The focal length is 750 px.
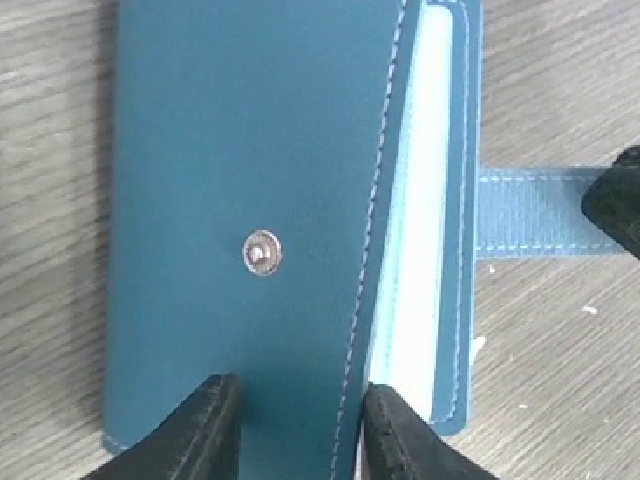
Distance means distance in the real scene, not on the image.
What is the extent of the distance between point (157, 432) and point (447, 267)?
0.265 ft

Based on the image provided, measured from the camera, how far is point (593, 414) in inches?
11.88

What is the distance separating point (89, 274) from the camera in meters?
0.173

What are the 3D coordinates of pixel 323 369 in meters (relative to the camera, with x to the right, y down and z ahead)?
(0.001, 0.024, 0.141)

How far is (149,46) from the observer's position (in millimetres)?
159

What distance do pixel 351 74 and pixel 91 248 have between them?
0.246 feet

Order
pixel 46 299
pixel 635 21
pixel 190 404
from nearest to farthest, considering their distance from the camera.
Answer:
pixel 190 404, pixel 46 299, pixel 635 21

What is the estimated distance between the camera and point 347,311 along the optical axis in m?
0.138

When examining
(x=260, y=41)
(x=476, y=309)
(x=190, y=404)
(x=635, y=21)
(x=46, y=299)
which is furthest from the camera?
(x=635, y=21)

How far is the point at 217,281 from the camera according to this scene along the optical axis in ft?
0.500

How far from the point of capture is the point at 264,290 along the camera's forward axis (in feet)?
0.482

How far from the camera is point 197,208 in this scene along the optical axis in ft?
0.506

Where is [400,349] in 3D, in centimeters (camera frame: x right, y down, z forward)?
(1.7, 2.3, 15.8)

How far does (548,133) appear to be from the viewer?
26.7 centimetres

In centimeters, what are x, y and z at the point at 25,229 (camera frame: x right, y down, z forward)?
(-6.4, -0.2, 16.4)

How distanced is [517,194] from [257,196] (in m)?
0.062

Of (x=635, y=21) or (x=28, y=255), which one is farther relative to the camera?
(x=635, y=21)

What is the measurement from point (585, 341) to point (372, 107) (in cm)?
19.3

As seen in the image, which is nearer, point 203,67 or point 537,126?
point 203,67

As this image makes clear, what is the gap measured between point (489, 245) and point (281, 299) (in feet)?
0.179

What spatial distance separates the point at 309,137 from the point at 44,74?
0.063 metres

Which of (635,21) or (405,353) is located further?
(635,21)

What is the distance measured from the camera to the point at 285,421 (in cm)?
14.5
